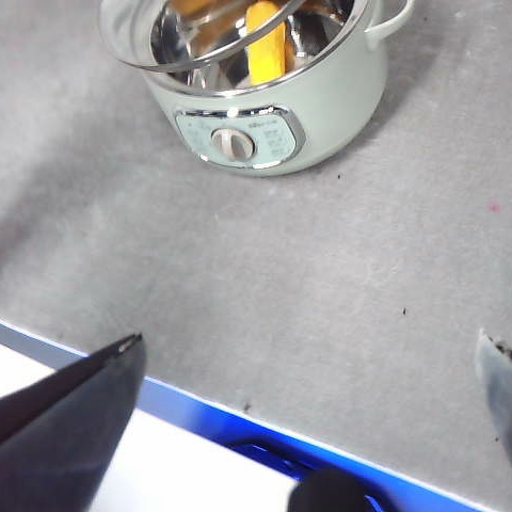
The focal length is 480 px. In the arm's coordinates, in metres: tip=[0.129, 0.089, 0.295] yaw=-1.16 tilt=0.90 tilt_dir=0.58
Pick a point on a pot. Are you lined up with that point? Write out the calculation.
Pot: at (323, 107)
Going straight down, the gripper lands at: (390, 461)
Error right in the image ≈ -0.035 m
Error up in the image ≈ 0.288 m
Image right, in the arm's axes = (cos(yaw), sin(yaw)) = (cos(-1.16), sin(-1.16)) = (0.399, -0.917)
Image up, in the arm's axes = (-sin(yaw), cos(yaw)) = (0.917, 0.399)
Move = error right × image right + error up × image up = -0.035 × (0.399, -0.917) + 0.288 × (0.917, 0.399) = (0.250, 0.147) m
Target = tip + move = (0.129, 0.089) + (0.250, 0.147) = (0.379, 0.236) m
Distance to move = √(0.250² + 0.147²) = 0.290 m
Lined up (within 0.02 m)? 0.290 ≥ 0.02, so no
